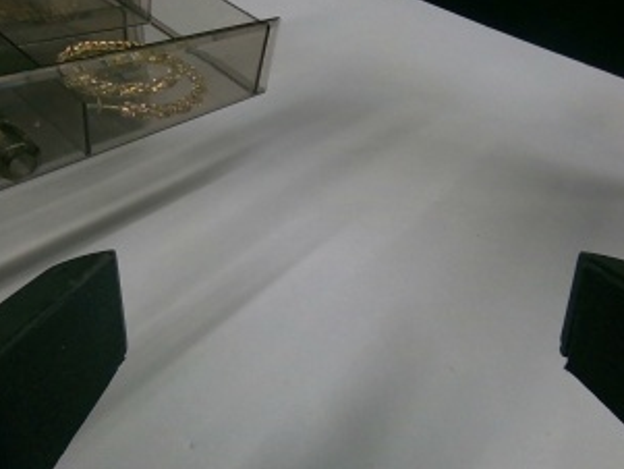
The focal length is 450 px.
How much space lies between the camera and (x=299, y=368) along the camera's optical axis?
17.2cm

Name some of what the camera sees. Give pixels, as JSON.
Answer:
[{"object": "gold chain", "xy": [133, 75]}]

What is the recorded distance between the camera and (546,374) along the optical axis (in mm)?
195

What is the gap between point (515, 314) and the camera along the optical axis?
0.217 m

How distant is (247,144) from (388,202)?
92 mm

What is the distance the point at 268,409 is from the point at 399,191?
15.7 centimetres

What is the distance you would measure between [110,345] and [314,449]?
98 millimetres

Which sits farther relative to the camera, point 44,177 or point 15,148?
point 44,177

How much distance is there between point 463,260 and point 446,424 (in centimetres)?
9.5

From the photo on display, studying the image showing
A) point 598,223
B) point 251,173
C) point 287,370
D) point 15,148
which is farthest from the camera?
point 598,223

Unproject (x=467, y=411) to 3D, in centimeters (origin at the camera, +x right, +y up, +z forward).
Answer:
(6.0, -6.8, 17.4)

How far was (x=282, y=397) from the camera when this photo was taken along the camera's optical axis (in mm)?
163

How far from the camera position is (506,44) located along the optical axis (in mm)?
519

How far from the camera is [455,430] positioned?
6.58 inches

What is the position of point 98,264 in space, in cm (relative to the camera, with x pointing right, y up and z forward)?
(-3.6, -0.5, 7.5)

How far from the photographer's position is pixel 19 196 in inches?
8.13

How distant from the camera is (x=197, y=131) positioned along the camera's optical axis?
27.3 cm

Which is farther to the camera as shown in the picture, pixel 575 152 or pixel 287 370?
pixel 575 152
